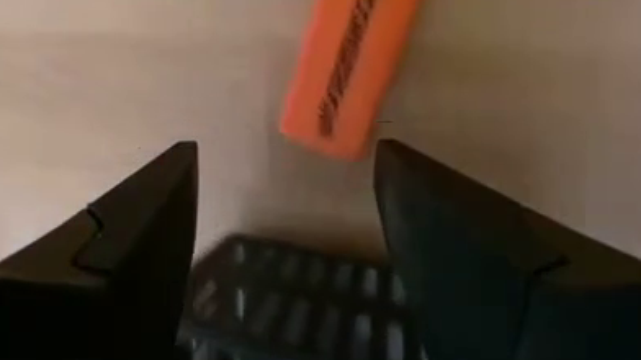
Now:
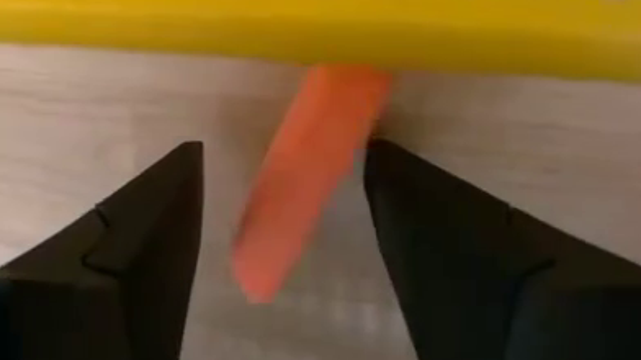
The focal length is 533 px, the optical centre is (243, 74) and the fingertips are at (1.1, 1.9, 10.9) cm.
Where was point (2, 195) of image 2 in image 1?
[154, 131]
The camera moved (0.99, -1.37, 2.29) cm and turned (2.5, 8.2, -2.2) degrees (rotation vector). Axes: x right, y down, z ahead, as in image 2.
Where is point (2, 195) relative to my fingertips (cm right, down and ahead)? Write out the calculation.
In image 1: (154, 131)
Lens distortion: small
With the camera's turn undone = (154, 131) rotated by (-2.5, -8.2, 2.2) degrees = (70, 152)
Parallax in x = 70 - 2 = 68 px
Pixels from centre = 70 - 243 = -173 px
Depth = (focal length · move right - pixels from centre · move ahead) / parallax = (533 · 0.99 - (-173) · 2.29) / 68 = (527.67 - (-396.17)) / 68 = 923.84 / 68 = 13.6 cm
Right of the camera = (x - centre x) · depth / focal length = (2 - 243) · 13.6 / 533 = -6.1 cm
Down from the camera = (y - centre y) · depth / focal length = (195 - 74) · 13.6 / 533 = 3.1 cm
From the fingertips = (right, down, depth) - fingertips = (-6.1, 3.1, 13.6) - (1.1, 1.9, 10.9) = (-7.2, 1.2, 2.7) cm
Between the fingers? no
